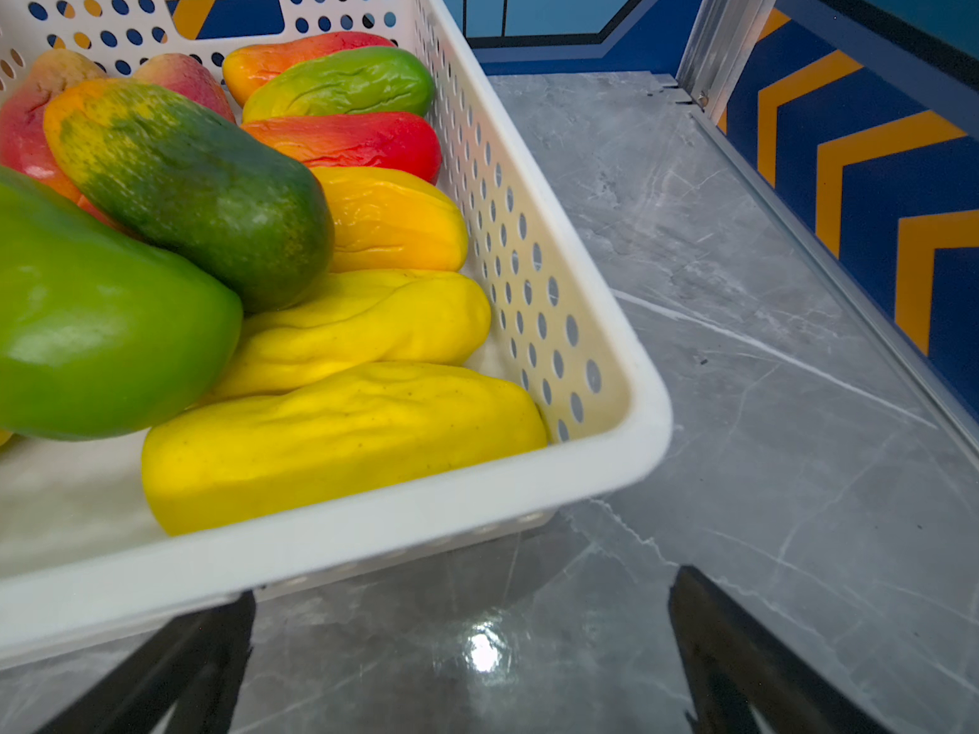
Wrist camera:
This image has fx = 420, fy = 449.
<question>You're trying to reach the mango at (66, 332). Move left or right? Tell me briefly.</question>
<answer>Confirmed: left.</answer>
<question>You're trying to reach the yellow fruit at (389, 423). Move left or right? Tell me briefly.</question>
<answer>Confirmed: left.</answer>
<question>What is the forward (approach-axis) distance from the jaw tips to the yellow fruit at (389, 423)? Tell me briefly.</question>
<answer>46 mm or so.</answer>
<question>What is the remaining forward travel for the fingers to reach the mango at (66, 332)? Tell me briefly.</question>
<answer>About 37 mm, forward only.</answer>
